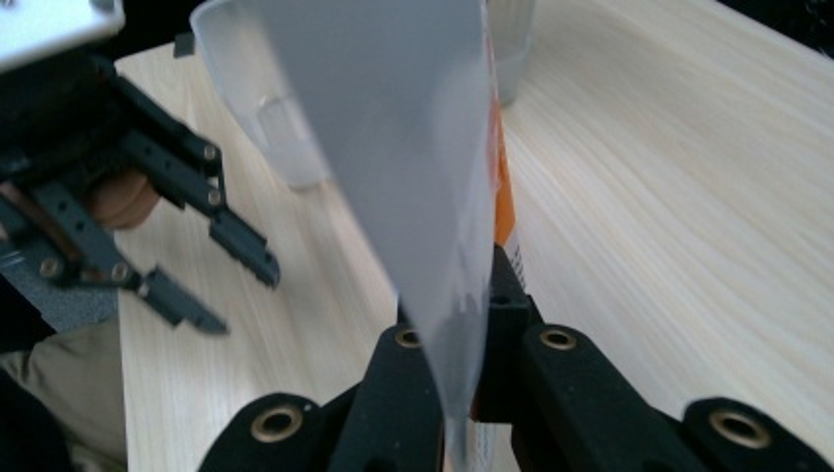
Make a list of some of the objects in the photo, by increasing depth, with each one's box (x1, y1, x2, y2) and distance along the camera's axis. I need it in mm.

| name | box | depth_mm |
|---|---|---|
| clear plastic container | [486, 0, 535, 104] | 348 |
| clear plastic container | [191, 0, 328, 189] | 356 |

